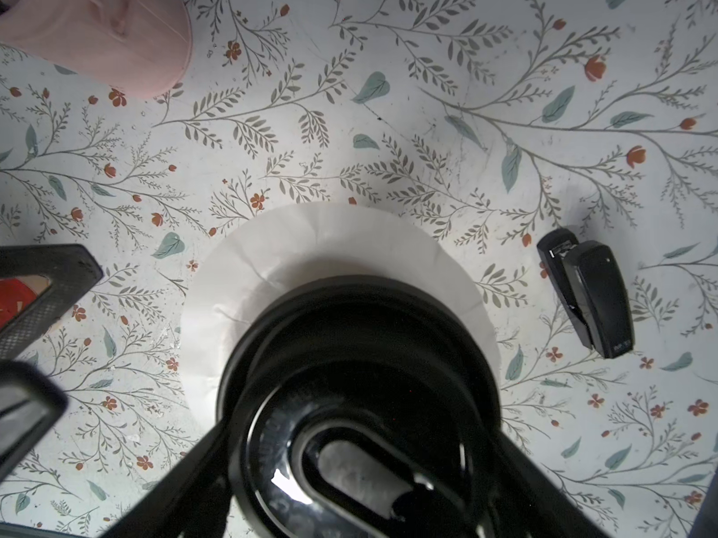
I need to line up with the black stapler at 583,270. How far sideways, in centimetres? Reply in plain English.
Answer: To line the gripper up with the black stapler at 583,270, it needs to move 16.5 centimetres right.
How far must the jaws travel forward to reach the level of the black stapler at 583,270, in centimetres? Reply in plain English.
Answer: Projected onto the approach axis, the distance from the fingertips to the black stapler at 583,270 comes to 13.7 centimetres.
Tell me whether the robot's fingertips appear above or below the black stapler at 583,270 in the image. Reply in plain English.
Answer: The robot's fingertips appear below the black stapler at 583,270 in the image.
